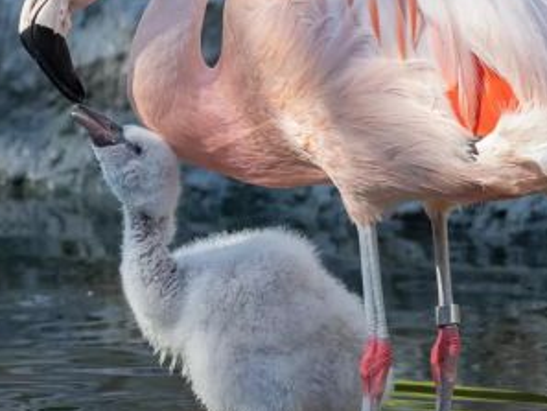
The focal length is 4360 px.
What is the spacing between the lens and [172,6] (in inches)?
346

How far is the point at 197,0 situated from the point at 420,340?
1.97 m

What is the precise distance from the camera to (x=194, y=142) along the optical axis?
881 cm

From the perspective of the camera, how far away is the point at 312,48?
8.22 m

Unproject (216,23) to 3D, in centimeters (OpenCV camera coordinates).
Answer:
(-19, -59, 1416)

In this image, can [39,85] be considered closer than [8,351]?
No

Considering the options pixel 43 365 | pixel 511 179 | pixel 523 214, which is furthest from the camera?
pixel 523 214

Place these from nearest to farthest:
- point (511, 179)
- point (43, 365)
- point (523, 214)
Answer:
point (511, 179) → point (43, 365) → point (523, 214)

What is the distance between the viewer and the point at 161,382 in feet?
32.0

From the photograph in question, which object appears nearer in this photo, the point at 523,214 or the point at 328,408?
the point at 328,408

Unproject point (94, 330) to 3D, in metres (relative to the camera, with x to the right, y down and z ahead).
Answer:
(-0.44, 0.31, 10.72)

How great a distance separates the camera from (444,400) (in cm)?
853

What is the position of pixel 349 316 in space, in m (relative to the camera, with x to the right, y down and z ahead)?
(0.16, 0.23, 8.97)

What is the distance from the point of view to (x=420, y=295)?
11.5 metres

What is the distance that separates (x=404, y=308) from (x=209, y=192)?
2.62 m

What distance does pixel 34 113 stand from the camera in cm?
1469

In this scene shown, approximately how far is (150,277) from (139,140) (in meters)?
0.28

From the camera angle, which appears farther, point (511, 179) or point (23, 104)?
point (23, 104)

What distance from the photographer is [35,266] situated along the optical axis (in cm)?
1228

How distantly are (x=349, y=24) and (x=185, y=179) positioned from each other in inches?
223

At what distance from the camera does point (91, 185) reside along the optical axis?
14249mm

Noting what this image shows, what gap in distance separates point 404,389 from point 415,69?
5.92 ft

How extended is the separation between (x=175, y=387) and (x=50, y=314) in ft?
4.82
